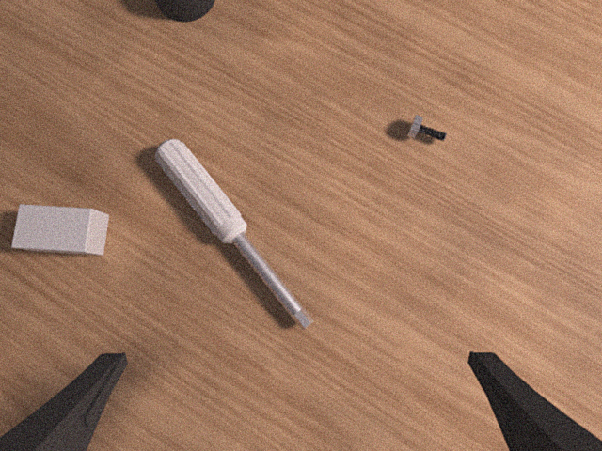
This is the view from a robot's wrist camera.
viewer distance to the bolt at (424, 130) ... 24.8cm
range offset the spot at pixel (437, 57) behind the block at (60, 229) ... 3.9cm
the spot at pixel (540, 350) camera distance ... 23.3cm
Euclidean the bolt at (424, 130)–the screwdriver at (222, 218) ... 13.9cm
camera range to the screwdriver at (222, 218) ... 22.9cm
